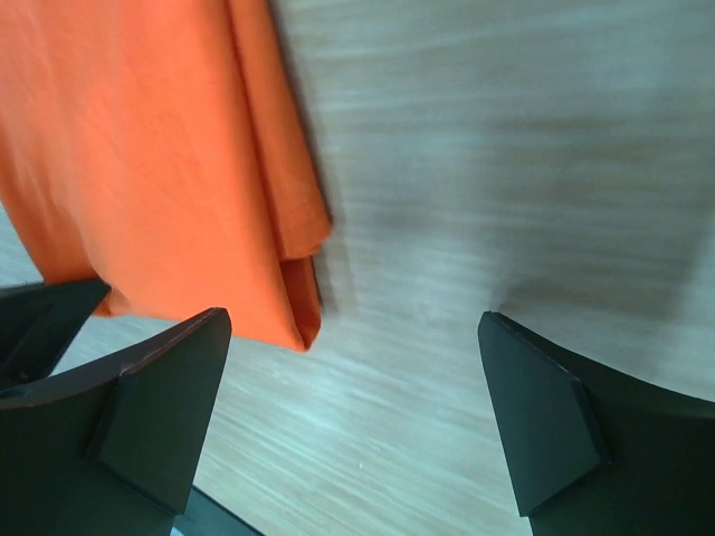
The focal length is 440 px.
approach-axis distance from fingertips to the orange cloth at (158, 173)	8 centimeters
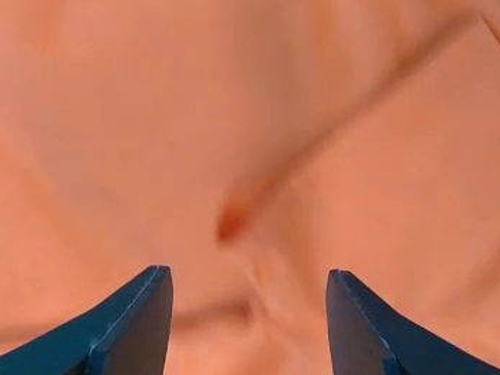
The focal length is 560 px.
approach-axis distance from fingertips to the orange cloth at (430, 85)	11 centimeters
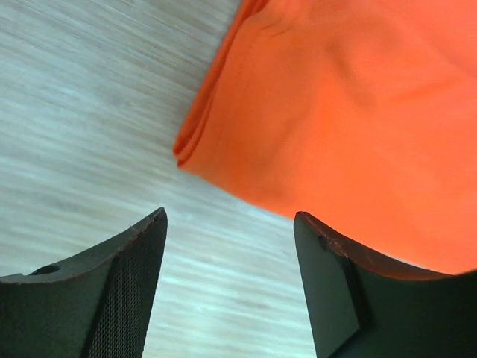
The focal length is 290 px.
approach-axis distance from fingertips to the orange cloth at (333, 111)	6 centimeters
